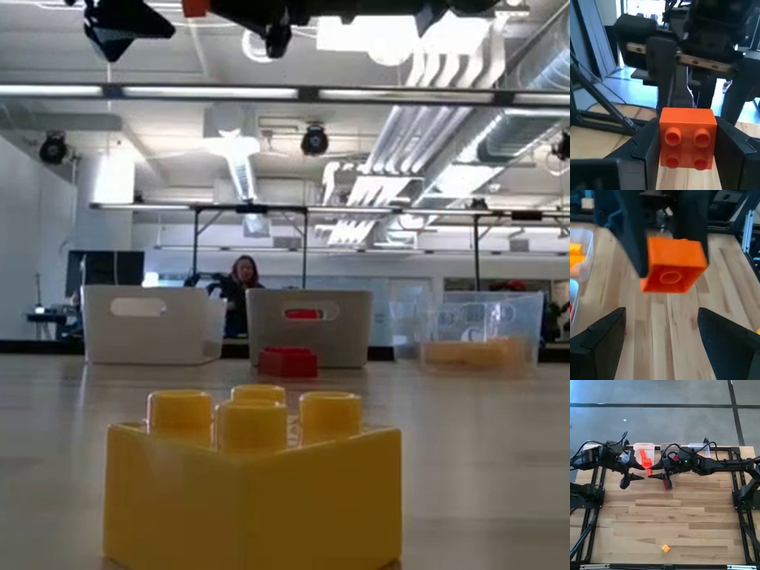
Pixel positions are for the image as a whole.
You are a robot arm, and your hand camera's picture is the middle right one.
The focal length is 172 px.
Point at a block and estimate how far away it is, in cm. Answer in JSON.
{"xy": [674, 265], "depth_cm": 9.5}
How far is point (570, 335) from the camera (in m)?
0.351
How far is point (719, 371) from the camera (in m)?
0.082
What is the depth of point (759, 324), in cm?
45.7
